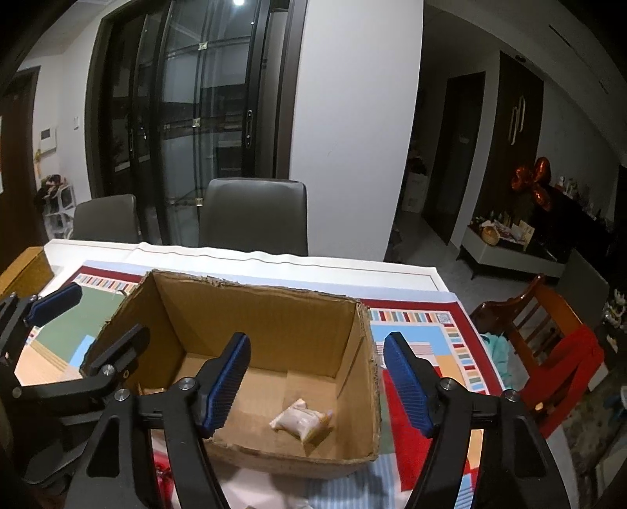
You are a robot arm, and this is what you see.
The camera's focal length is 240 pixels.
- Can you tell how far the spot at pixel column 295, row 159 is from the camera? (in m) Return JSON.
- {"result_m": 1.121}
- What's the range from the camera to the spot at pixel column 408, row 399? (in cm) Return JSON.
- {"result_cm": 8.3}
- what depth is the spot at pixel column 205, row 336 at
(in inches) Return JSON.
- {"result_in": 10.7}
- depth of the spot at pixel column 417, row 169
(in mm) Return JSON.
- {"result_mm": 2987}
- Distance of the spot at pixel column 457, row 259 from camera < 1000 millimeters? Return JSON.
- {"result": false}
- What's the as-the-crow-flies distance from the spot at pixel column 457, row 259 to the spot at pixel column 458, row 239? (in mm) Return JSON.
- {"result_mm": 217}
